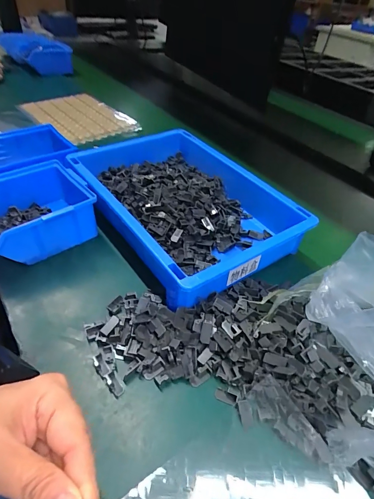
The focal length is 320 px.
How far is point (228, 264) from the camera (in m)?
0.418
